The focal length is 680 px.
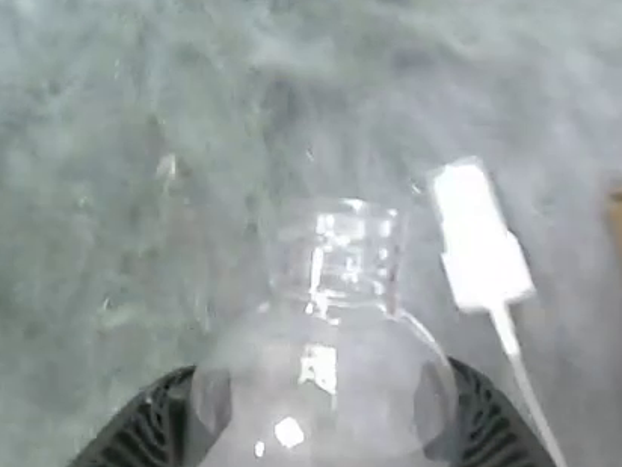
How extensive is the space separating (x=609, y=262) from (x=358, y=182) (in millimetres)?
82

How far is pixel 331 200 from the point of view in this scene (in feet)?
0.663

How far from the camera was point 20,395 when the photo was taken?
197 millimetres

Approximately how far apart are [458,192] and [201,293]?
0.082m

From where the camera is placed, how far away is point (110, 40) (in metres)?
0.197

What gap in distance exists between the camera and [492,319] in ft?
0.674

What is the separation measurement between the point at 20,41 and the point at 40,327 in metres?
0.079

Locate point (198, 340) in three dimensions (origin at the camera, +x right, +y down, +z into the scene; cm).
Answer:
(-3.3, 3.1, 20.0)

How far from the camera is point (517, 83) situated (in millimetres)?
204

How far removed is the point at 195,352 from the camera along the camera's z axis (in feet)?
0.656

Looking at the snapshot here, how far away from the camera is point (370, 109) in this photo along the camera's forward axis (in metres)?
0.202

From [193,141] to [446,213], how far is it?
77 millimetres

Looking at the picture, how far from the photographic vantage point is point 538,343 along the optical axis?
206 mm

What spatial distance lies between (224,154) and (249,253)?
2.9 cm

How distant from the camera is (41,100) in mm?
196

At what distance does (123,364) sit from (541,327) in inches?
4.97

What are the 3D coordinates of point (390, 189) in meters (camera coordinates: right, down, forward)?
(0.024, -0.013, 0.203)

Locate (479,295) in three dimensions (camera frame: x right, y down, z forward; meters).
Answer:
(0.052, 0.019, 0.205)
